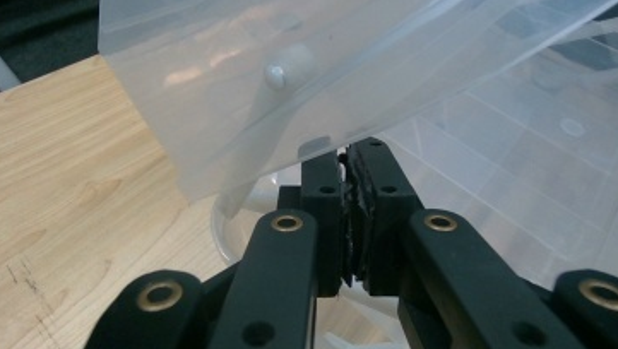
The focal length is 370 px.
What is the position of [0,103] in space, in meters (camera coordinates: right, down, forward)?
(-0.309, -0.071, 0.373)

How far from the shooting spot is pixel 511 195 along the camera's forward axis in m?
0.320

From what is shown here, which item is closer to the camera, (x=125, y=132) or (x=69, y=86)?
(x=125, y=132)

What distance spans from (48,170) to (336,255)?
1.123 ft

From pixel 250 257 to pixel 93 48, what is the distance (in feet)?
5.659

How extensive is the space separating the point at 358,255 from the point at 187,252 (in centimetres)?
23.4

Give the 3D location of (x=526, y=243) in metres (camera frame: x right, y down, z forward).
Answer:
(0.176, 0.056, 0.297)

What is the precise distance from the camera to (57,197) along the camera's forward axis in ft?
1.028

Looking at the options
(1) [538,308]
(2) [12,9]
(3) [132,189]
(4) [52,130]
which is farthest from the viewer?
(2) [12,9]

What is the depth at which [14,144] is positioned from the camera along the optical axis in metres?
0.344

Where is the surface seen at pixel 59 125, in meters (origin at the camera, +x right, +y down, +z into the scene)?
(-0.244, -0.048, 0.362)

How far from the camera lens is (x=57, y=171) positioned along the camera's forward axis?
12.96 inches

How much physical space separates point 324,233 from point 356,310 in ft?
0.689

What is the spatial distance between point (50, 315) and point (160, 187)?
4.76 inches

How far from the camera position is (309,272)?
6.2 cm

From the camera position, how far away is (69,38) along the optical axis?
1.505m

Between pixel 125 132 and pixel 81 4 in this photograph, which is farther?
pixel 81 4

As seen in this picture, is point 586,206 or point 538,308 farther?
point 586,206

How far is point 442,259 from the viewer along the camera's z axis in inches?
2.52

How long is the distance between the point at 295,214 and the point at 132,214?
27.1cm

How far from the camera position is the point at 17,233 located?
29.1 centimetres

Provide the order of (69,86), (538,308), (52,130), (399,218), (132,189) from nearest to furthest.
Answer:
(538,308) → (399,218) → (132,189) → (52,130) → (69,86)

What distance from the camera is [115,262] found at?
11.13 inches
